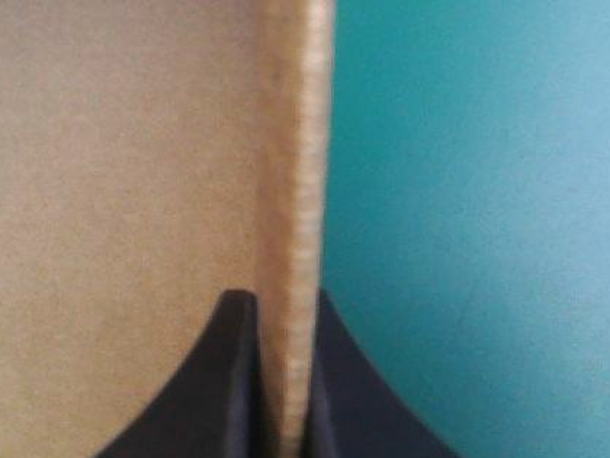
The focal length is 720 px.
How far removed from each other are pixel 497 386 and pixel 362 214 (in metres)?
0.111

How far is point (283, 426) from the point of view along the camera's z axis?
3.79 inches

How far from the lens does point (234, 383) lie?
0.090 meters

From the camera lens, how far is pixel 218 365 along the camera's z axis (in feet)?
0.306

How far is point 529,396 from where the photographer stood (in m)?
0.355

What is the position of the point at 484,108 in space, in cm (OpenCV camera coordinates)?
(9.9, -6.7, 39.9)

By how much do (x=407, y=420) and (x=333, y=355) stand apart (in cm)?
1.7

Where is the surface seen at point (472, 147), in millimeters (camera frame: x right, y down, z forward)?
(91, -45, 395)

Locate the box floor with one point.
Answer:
(23, 172)

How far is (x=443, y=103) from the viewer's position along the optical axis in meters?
0.408

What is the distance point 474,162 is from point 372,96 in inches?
2.88

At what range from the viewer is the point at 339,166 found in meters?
0.419

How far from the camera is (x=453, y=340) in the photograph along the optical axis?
1.221ft

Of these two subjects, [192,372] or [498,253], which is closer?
[192,372]

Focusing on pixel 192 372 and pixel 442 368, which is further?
pixel 442 368

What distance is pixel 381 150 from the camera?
0.413m

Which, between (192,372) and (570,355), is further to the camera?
(570,355)

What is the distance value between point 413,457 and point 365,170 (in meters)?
0.342
